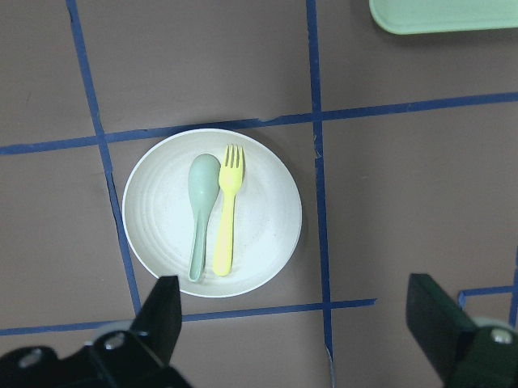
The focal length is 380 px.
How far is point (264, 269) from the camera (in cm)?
45.0
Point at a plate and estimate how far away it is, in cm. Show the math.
Position in the image: (157, 214)
Endpoints: (131, 172), (292, 252)
Apparent size = √((292 - 131)² + (252 - 172)²) = 180 px
True size ≈ 20.0 cm
Depth = focal length · true size / apparent size = 380 · 20.0 / 180 = 42.2 cm
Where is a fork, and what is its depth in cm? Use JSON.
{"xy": [231, 171], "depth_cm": 41.4}
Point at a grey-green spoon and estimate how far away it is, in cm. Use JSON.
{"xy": [204, 173], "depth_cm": 41.7}
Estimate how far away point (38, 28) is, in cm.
38.8
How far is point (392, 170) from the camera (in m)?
0.433
